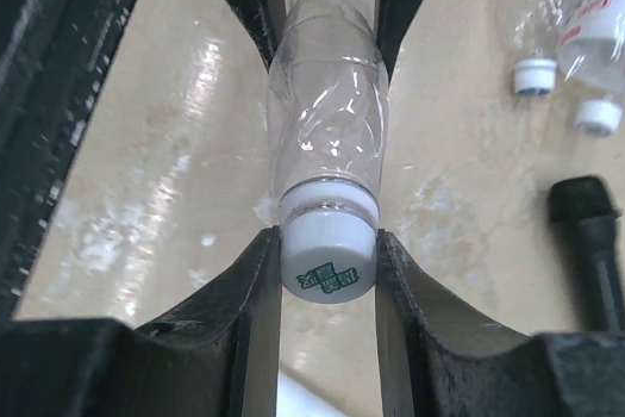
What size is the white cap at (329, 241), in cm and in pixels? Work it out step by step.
True size ≈ 3.6 cm
Edges: (329, 181), (329, 303)
Apparent size = 303 - 181 = 122 px
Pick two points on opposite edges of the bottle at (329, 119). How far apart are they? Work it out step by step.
True size ≈ 4.3 cm
Edges: (268, 119), (386, 119)
Apparent size = 386 - 268 = 118 px
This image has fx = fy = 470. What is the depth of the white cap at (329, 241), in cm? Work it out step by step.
Distance from the camera = focal length · true size / apparent size = 470 · 3.6 / 122 = 13.9 cm
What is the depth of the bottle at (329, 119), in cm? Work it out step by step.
Distance from the camera = focal length · true size / apparent size = 470 · 4.3 / 118 = 17.1 cm
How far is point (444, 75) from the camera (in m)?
0.383
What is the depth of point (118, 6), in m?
0.347
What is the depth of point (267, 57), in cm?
19.2
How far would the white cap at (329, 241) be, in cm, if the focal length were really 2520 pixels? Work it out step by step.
Distance from the camera = focal length · true size / apparent size = 2520 · 3.6 / 122 = 74.4 cm
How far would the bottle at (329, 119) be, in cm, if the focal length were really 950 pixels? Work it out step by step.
Distance from the camera = focal length · true size / apparent size = 950 · 4.3 / 118 = 34.6 cm
